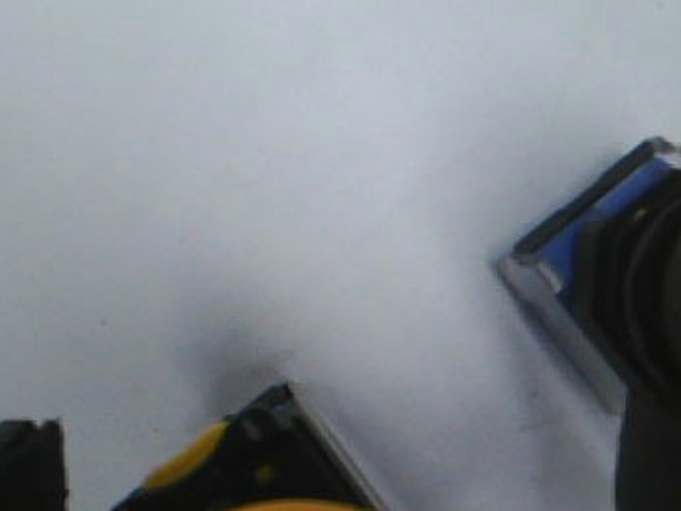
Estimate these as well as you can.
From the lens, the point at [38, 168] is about 0.155 m away.
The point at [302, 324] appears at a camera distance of 0.158 m.
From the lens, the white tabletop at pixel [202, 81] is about 0.157 m away.
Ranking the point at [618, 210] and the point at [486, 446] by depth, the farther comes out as the point at [486, 446].
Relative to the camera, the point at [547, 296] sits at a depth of 0.142 m.
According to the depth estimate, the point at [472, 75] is 0.161 m from the camera.
